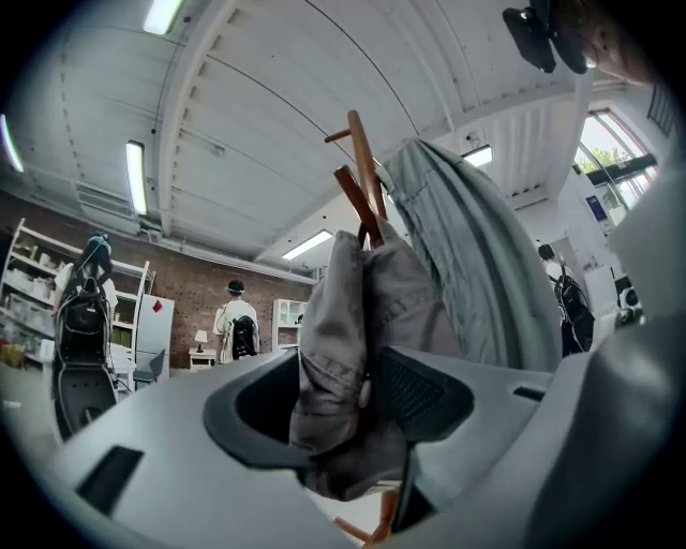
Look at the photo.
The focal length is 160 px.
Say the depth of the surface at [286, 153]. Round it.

It's about 148 cm away.

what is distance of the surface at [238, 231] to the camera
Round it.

Around 268 cm.

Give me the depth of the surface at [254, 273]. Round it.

361 cm, roughly.

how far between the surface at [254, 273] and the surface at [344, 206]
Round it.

It comes to 270 cm.

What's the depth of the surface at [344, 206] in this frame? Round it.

The surface at [344, 206] sits about 239 cm away.

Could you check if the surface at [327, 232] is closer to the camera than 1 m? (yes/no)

No.

